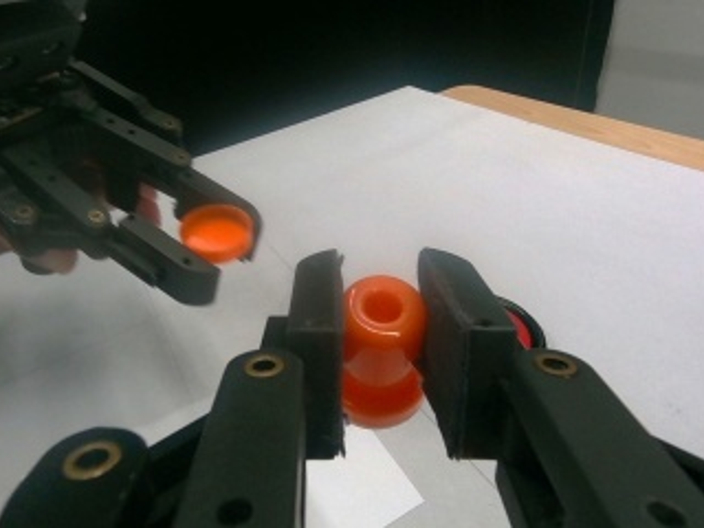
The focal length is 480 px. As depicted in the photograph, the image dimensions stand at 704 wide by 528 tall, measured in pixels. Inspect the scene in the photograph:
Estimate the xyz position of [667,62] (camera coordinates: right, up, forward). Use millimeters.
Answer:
(938, 600, 1439)

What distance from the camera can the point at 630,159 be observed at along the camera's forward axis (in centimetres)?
39.6

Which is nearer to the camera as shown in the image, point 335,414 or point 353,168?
point 335,414

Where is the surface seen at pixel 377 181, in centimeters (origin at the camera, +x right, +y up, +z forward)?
(2.2, 7.2, 41.9)

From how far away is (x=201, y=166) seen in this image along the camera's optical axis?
496 mm

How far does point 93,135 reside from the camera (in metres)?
0.20

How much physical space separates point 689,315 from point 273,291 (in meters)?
0.24

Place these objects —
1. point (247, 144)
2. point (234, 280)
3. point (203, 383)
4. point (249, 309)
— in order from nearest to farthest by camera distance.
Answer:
point (203, 383) < point (249, 309) < point (234, 280) < point (247, 144)

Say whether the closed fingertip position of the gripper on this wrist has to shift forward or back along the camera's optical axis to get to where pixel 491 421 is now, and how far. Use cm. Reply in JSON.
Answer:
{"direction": "back", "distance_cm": 3.5}

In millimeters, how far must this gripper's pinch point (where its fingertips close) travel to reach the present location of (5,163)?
147

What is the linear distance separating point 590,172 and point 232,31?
1.446 ft

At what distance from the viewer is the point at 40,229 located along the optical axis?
161mm

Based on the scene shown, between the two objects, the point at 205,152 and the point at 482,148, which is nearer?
the point at 482,148

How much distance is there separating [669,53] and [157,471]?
178.4 centimetres

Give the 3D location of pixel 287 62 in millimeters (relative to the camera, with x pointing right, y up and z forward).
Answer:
(-87, 269, 635)

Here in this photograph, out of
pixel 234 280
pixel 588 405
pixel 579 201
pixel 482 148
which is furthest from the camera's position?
pixel 482 148

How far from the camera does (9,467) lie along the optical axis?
227 mm

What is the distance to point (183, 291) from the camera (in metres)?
0.17

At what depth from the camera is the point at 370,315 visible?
0.312ft

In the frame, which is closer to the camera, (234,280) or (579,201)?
(234,280)

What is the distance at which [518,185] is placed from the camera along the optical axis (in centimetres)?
38.4

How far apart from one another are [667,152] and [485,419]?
459 mm

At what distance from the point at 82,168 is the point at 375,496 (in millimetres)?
192

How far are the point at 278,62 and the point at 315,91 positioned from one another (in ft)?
0.23

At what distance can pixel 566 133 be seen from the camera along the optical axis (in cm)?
48.9

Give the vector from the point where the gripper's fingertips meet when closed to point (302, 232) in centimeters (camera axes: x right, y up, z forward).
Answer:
(-4.4, 3.1, 25.6)

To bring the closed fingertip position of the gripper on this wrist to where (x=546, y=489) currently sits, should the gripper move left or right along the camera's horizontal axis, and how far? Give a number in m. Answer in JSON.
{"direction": "right", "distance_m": 0.021}
